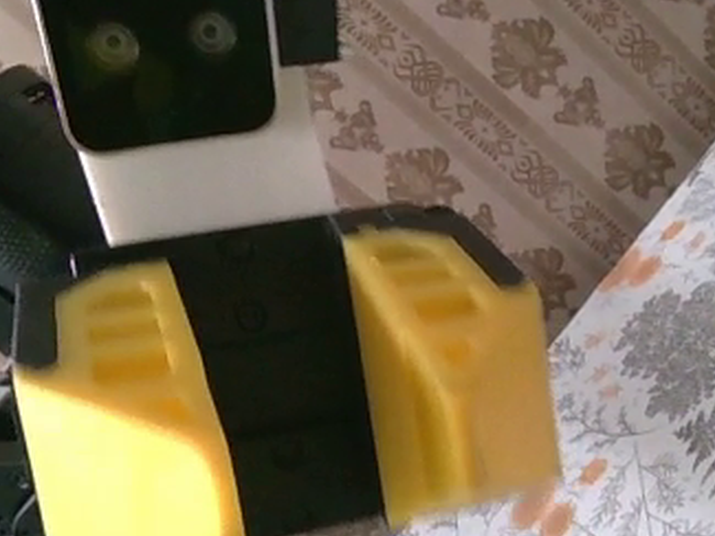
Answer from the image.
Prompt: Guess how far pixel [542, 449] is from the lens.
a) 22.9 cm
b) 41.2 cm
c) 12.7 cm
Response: c)

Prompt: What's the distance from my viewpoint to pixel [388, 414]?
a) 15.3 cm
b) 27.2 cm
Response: a)

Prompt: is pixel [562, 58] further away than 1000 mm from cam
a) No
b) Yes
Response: a)

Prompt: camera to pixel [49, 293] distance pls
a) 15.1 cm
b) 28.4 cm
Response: a)

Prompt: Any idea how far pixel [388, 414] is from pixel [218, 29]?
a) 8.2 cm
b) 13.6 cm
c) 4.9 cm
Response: a)

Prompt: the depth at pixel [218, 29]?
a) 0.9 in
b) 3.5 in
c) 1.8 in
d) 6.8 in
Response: d)

